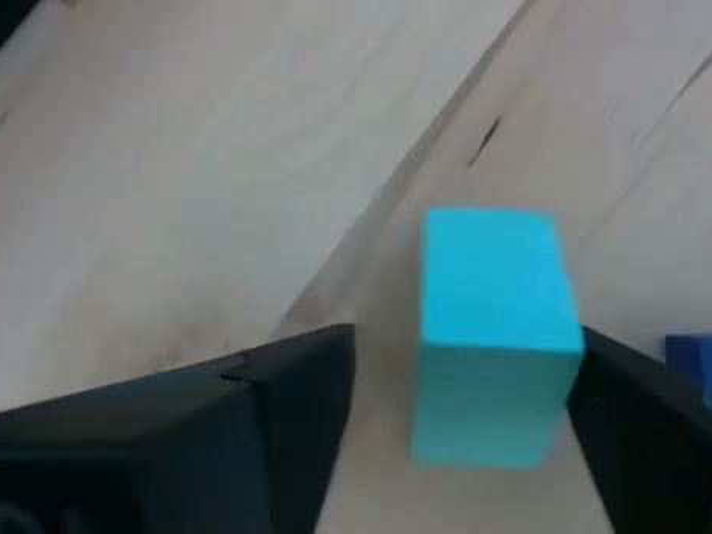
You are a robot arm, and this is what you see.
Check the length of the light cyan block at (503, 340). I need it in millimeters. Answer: Maybe 54 millimeters.
